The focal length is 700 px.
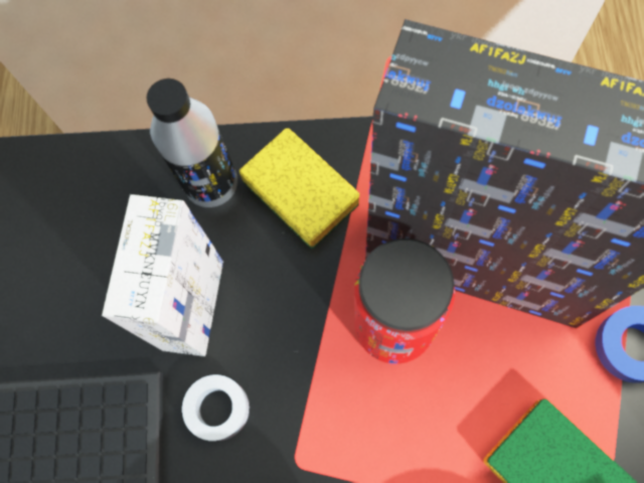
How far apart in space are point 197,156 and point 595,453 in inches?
15.45

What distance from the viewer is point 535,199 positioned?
1.294 ft

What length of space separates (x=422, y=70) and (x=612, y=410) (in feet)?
1.229

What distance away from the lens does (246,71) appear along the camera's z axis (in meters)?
1.224

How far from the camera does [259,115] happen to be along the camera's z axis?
137.6 cm

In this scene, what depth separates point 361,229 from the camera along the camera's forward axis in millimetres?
645

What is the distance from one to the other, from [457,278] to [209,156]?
227mm

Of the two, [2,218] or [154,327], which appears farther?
[2,218]

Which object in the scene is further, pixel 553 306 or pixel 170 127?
pixel 553 306

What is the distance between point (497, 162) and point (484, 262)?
0.168 meters

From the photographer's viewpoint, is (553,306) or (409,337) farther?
(553,306)

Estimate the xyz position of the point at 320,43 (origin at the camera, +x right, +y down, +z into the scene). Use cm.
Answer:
(-0.2, -32.4, 115.0)

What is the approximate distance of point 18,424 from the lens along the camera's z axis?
1.934 feet

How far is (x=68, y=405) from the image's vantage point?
1.944 feet

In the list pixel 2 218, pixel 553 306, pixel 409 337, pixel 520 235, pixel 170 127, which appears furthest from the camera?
pixel 2 218

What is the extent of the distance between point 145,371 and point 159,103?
24.2cm

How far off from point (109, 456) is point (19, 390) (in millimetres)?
99

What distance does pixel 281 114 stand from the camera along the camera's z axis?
1.376 meters

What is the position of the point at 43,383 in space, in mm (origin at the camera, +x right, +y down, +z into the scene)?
(-238, 122, 602)

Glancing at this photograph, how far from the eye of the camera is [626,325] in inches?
23.21

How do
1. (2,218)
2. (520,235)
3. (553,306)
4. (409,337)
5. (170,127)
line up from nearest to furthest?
(520,235) → (409,337) → (170,127) → (553,306) → (2,218)

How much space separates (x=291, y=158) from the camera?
641 mm

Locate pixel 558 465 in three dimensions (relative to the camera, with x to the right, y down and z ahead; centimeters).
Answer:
(18.7, 17.6, 55.4)
